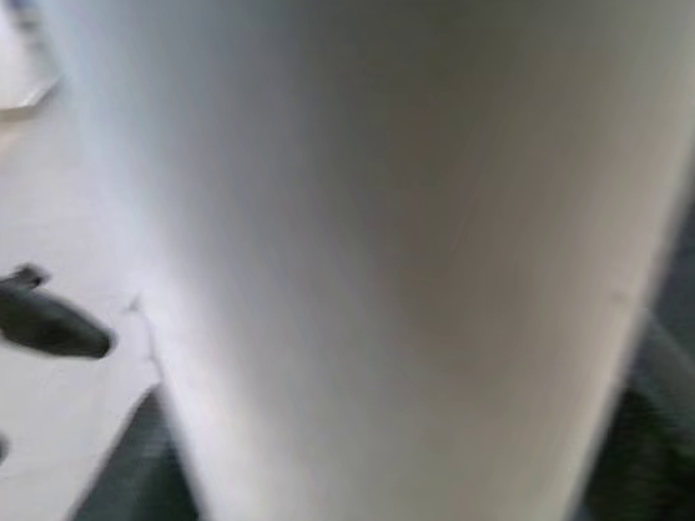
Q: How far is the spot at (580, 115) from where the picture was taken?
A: ~3.8 cm.
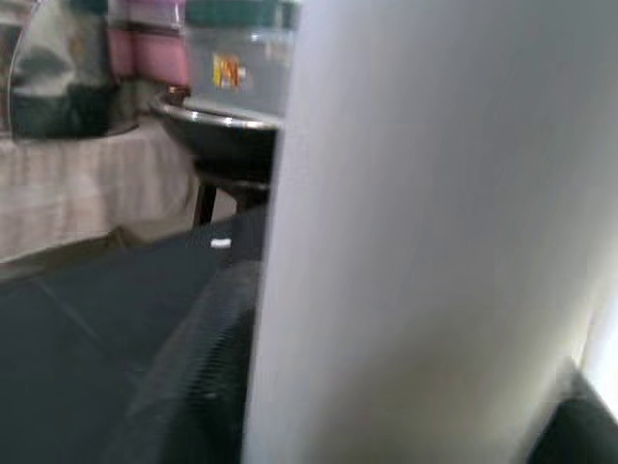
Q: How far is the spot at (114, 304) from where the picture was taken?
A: ~31.8 cm.
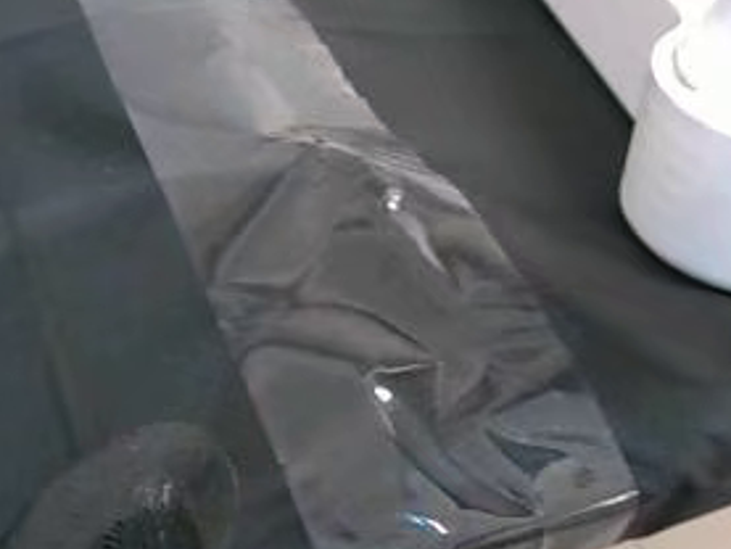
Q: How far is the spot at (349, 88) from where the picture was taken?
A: ~24.1 cm.
